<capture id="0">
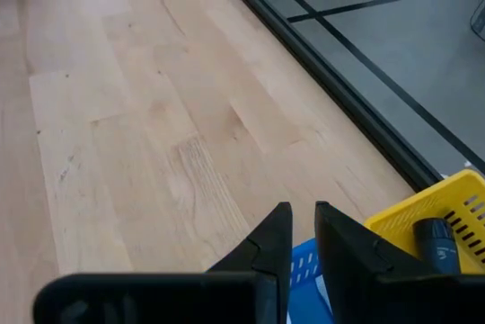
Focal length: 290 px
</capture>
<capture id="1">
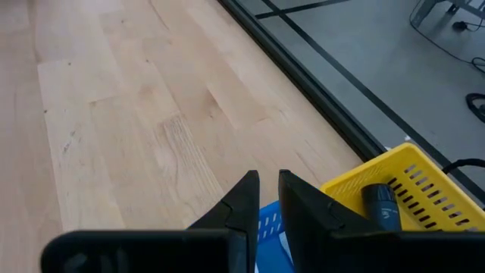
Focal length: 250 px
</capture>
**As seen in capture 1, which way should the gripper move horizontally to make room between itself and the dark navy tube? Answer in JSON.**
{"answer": "left"}

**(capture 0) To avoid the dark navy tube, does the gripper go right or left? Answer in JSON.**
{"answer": "left"}

